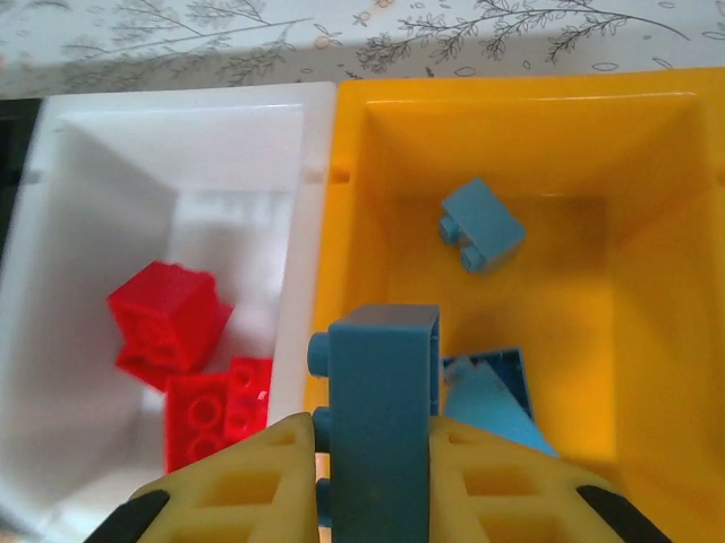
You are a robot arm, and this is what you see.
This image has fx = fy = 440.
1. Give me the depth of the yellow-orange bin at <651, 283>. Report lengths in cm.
About 15.3 cm.
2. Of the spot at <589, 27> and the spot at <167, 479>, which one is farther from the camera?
The spot at <589, 27>.
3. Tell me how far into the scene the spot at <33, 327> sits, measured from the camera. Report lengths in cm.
About 16.3 cm.
